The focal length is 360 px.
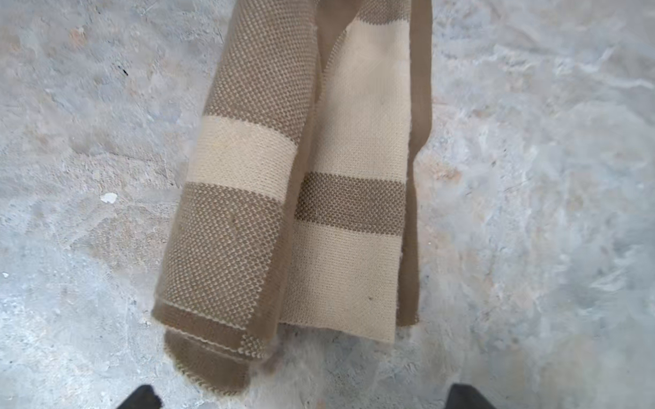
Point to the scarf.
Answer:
[304, 165]

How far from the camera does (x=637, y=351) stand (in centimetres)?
28.2

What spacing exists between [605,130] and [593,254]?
4.19 inches

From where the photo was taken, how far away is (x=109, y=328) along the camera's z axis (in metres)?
0.202

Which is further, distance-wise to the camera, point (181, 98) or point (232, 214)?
point (181, 98)

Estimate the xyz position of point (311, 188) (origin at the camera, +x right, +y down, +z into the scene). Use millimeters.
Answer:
(-12, -10, 239)

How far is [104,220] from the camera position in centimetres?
21.2

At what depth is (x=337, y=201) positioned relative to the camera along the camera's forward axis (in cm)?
24.0

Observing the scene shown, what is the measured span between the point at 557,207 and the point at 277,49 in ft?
0.811

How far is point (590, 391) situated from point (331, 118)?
0.252 meters

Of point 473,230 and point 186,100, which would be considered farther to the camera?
point 473,230

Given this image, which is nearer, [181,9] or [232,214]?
[232,214]

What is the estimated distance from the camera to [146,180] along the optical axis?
223mm

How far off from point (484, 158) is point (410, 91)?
0.250ft

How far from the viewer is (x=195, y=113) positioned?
24.0 cm

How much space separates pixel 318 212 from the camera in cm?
23.7

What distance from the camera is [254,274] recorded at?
15.7 cm

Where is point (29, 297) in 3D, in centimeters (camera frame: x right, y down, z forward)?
(-16.7, 4.8, 19.5)
